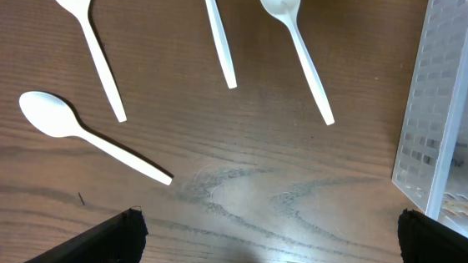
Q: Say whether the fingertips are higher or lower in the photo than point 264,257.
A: Higher.
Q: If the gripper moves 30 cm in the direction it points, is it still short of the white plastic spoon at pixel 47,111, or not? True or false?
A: False.
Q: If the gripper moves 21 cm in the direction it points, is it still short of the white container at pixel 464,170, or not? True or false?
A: False.
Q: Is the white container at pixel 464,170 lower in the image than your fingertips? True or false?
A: False.
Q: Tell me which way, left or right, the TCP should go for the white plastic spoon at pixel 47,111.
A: left
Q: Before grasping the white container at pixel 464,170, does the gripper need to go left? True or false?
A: False.
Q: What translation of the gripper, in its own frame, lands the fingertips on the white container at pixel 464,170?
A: 19.7 cm right / 8.4 cm down / 15.4 cm forward.
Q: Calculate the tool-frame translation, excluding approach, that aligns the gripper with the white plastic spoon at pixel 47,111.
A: 21.9 cm left / 2.8 cm down.
